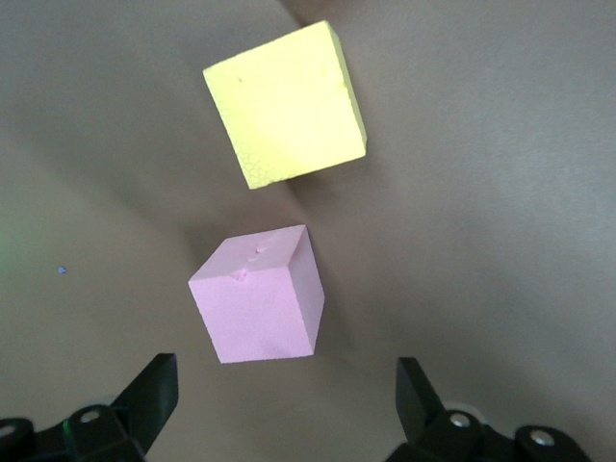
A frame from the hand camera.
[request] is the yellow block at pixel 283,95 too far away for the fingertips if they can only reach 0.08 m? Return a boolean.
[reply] True
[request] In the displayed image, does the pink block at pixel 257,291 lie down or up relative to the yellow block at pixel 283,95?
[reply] down
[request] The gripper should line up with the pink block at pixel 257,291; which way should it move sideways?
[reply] left
